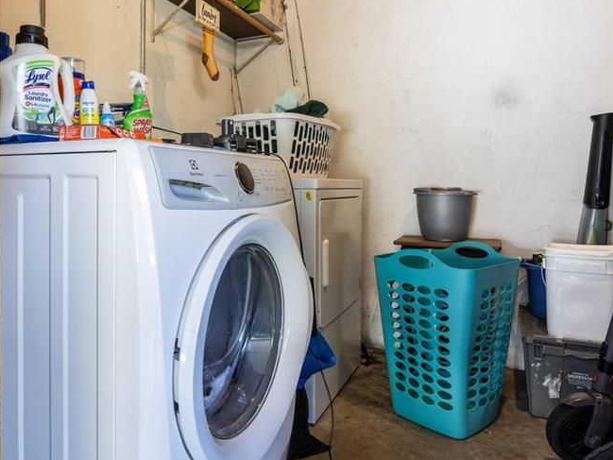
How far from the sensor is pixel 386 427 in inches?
70.9

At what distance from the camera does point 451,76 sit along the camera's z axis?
2.31 metres

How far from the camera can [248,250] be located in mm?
1134

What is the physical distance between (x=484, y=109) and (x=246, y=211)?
5.58 ft

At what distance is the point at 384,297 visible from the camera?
5.95 feet

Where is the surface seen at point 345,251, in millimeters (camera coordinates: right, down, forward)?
(157, 90, 1981)

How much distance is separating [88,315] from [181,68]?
5.08 feet

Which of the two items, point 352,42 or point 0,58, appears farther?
point 352,42

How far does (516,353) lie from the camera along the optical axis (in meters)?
2.37

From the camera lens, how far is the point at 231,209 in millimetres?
979

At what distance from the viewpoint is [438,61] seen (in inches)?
91.4

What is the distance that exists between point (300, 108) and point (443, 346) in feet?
3.66

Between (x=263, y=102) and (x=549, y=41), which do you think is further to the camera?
(x=263, y=102)

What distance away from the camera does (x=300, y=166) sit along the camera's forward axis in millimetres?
1907

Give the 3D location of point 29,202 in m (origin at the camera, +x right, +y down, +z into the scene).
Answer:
(-0.57, -0.06, 0.86)

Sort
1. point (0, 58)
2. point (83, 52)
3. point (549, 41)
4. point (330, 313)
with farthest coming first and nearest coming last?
point (549, 41), point (330, 313), point (83, 52), point (0, 58)

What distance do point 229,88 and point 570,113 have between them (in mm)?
1702

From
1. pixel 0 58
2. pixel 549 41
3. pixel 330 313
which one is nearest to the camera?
pixel 0 58

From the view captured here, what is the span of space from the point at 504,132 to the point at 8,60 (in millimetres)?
2102

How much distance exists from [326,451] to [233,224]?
3.39 feet

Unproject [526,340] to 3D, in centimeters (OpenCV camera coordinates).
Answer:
(85, 43, 190)

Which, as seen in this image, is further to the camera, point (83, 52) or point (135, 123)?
point (83, 52)

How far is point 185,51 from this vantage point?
2.06 meters
